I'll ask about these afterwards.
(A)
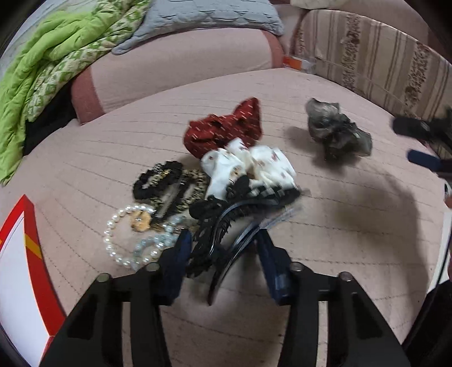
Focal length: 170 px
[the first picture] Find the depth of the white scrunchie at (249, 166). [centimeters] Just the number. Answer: 15.3
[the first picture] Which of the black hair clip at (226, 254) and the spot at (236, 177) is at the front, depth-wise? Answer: black hair clip at (226, 254)
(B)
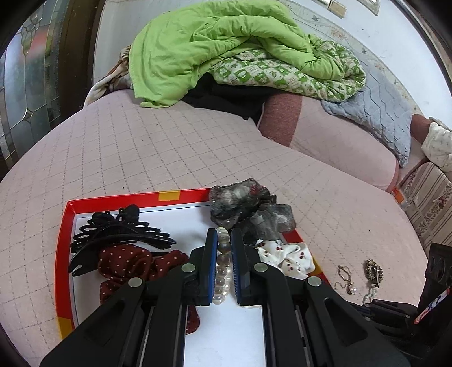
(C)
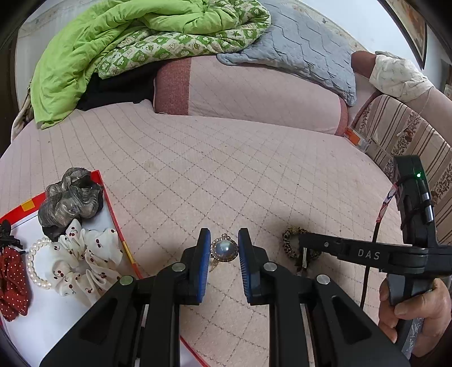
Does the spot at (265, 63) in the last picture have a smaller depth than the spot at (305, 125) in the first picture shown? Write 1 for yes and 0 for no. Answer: 0
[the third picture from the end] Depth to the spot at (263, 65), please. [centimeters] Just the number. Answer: 52.9
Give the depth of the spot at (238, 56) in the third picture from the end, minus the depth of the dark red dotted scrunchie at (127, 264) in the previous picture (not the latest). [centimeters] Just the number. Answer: 36.0
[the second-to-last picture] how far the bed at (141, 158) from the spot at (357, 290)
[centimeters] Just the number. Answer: 43.3
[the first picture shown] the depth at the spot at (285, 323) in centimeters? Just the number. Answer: 8.9
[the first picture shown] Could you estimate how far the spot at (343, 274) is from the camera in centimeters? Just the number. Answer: 6.6
